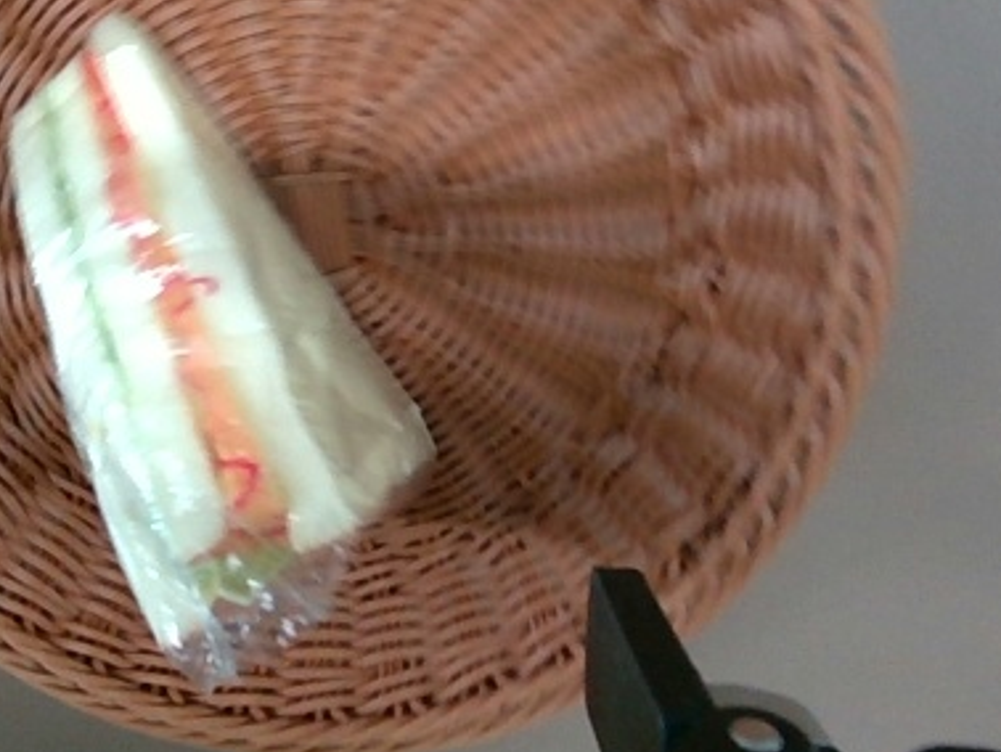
the sandwich at pixel (202, 377) est. width (m): 0.068
camera range to the sandwich at pixel (202, 377) (m): 0.205
